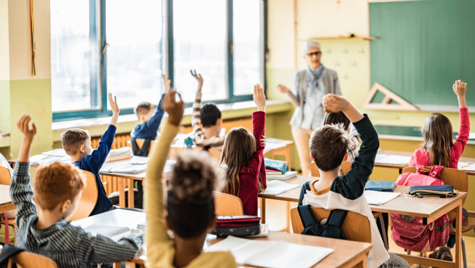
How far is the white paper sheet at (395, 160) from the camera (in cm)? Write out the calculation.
Edge pixels: (375, 160), (409, 161)
Physical size: about 25.4 cm
Size in the image = sqrt((409 - 375)^2 + (161 - 160)^2) = 34 px
Focal length: about 490 px
Depth = focal length * physical size / size in the image = 490 * 25.4 / 34 = 366.1 cm
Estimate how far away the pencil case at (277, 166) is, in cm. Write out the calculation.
Edge pixels: (264, 164), (288, 167)
Physical size: about 16.3 cm
Size in the image = sqrt((288 - 264)^2 + (167 - 164)^2) = 24 px
Depth = focal length * physical size / size in the image = 490 * 16.3 / 24 = 332.8 cm
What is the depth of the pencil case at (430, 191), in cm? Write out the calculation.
Edge pixels: (405, 192), (456, 192)
Physical size: about 26.8 cm
Size in the image = 456 - 405 = 51 px
Depth = focal length * physical size / size in the image = 490 * 26.8 / 51 = 257.5 cm
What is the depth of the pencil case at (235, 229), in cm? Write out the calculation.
Edge pixels: (211, 232), (260, 229)
Physical size: about 18.5 cm
Size in the image = sqrt((260 - 211)^2 + (232 - 229)^2) = 49 px
Depth = focal length * physical size / size in the image = 490 * 18.5 / 49 = 185.0 cm
